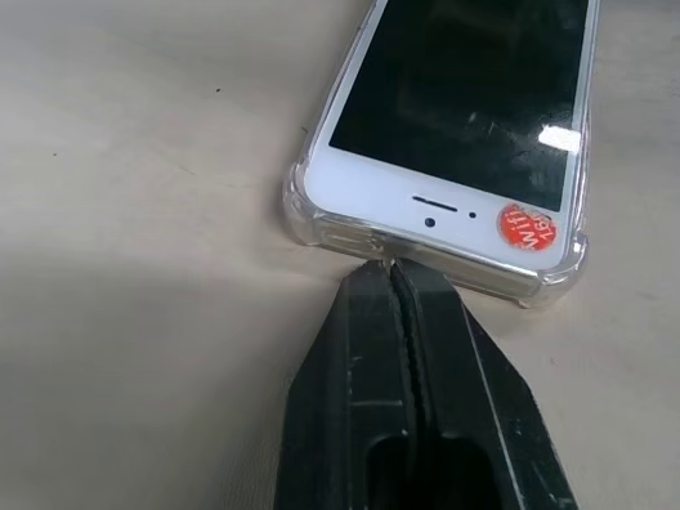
Prompt: Which is at less depth: the surface at <587, 262> or the surface at <566, 18>?
A. the surface at <587, 262> B. the surface at <566, 18>
Response: A

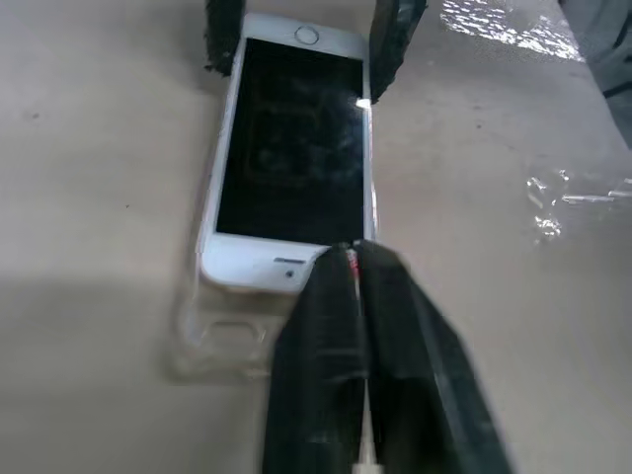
Prompt: Which is at less depth: the surface at <518, 104> or the surface at <294, 186>?
A. the surface at <294, 186> B. the surface at <518, 104>
Response: A

